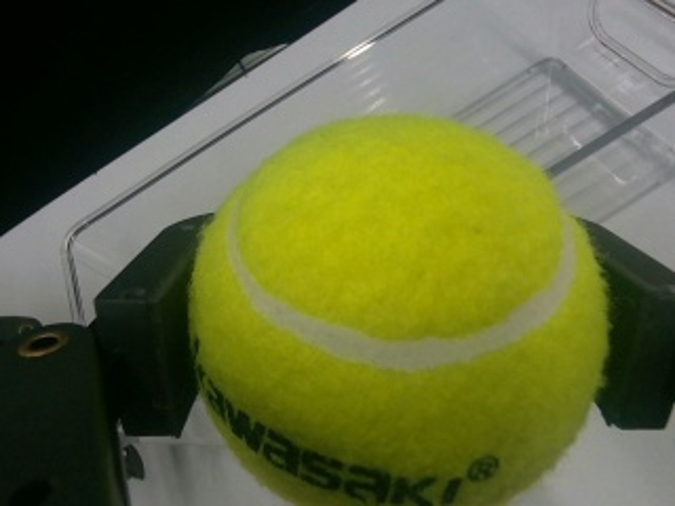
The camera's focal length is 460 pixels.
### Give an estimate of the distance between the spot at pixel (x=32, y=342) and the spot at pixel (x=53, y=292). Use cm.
25.9 cm

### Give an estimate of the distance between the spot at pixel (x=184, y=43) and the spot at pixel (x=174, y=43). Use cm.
2.8 cm

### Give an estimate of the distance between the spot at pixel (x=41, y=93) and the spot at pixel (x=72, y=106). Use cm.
7.1 cm

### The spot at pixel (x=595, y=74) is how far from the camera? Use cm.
23.7 cm

